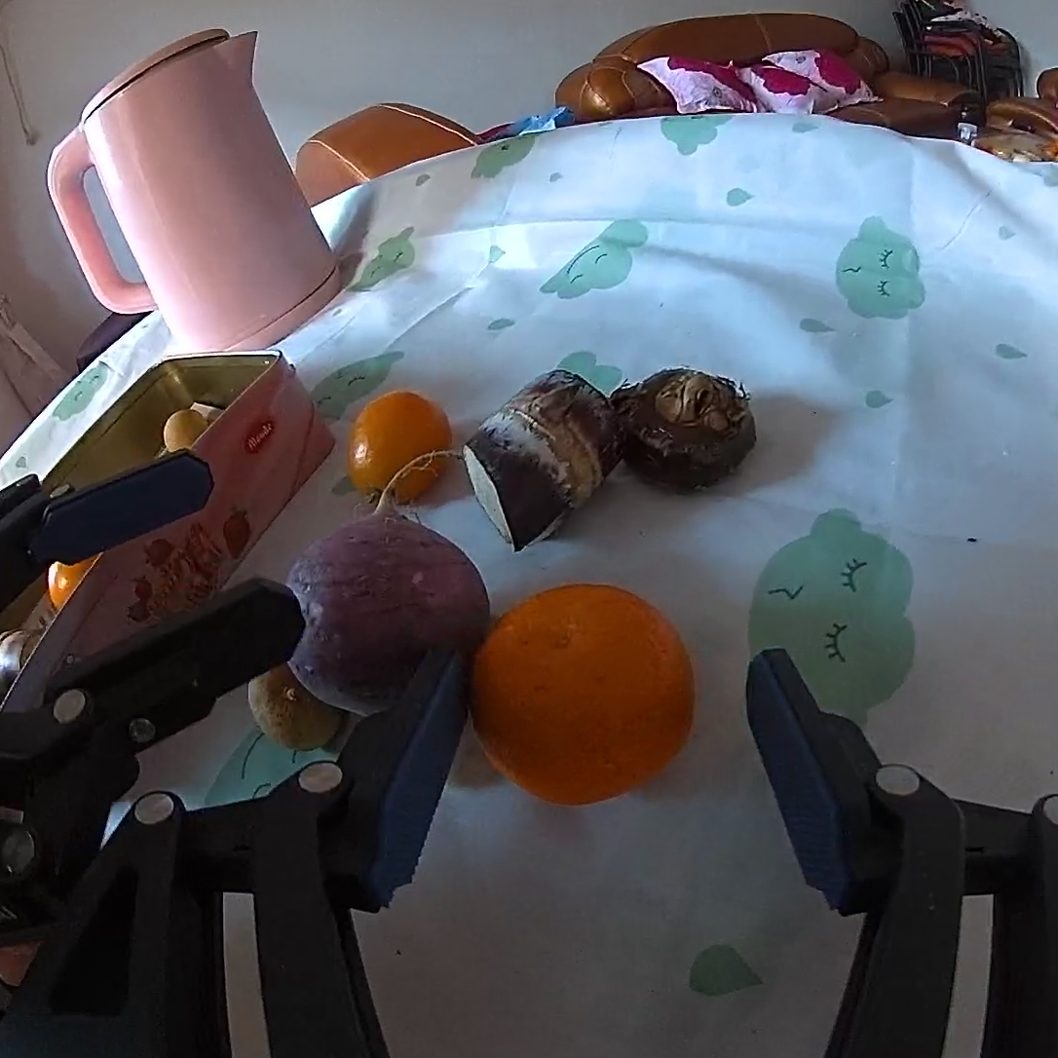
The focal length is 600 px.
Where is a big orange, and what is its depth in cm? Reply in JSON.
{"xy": [584, 677], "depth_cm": 10.5}
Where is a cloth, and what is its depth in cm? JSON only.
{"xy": [1011, 378], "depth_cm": 18.7}
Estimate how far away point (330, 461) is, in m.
0.23
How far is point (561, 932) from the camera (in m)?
0.10
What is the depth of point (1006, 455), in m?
0.16
